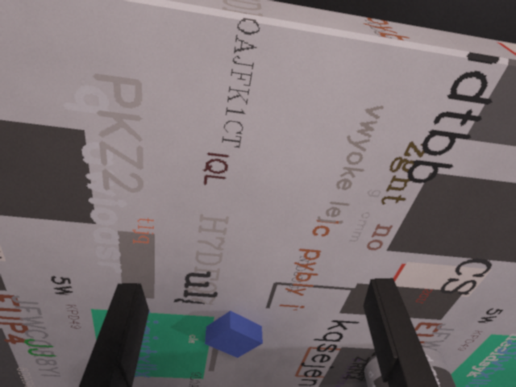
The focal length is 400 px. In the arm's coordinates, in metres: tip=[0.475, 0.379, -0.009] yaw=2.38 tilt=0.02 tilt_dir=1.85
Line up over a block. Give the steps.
Block: pixel (234, 334)
Where the gripper would land: (250, 148)
Gap right in the picture ≈ -0.013 m
Gap up in the picture ≈ -0.144 m
Picture right, in the arm's axes = (cos(yaw), sin(yaw)) = (cos(2.38), sin(2.38)) = (-0.724, 0.690)
Picture up, in the arm's axes = (-sin(yaw), cos(yaw)) = (-0.690, -0.724)
Move = gap right × picture right + gap up × picture up = -0.013 × (-0.724, 0.690) + (-0.144) × (-0.690, -0.724) = (0.109, 0.095) m
Goal = tip + move = (0.475, 0.379) + (0.109, 0.095) = (0.584, 0.474) m
Length of the move = √(0.109² + 0.095²) = 0.145 m
Lined up to begin with (within 0.02 m)? 0.145 ≥ 0.02, so no
